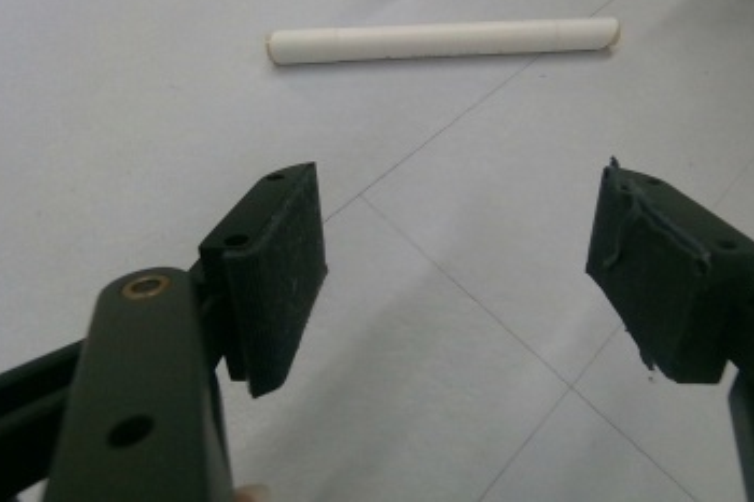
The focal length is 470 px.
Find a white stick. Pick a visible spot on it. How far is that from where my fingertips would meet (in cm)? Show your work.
Where the fingertips would meet: pixel (447, 223), depth ≈ 10.8 cm
White stick: pixel (444, 39), depth ≈ 18.9 cm
Ahead = object depth − fingertip depth = 18.9 − 10.8 = 8.1 cm
Right of the fingertips ≈ 0.3 cm
Down from the fingertips ≈ -7.8 cm
Total distance = √(ahead² + right² + down²) = √(8.1² + 0.3² + (-7.8)²) = 11.2 cm
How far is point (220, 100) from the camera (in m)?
0.181
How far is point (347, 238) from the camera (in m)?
0.155
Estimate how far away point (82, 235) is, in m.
0.151
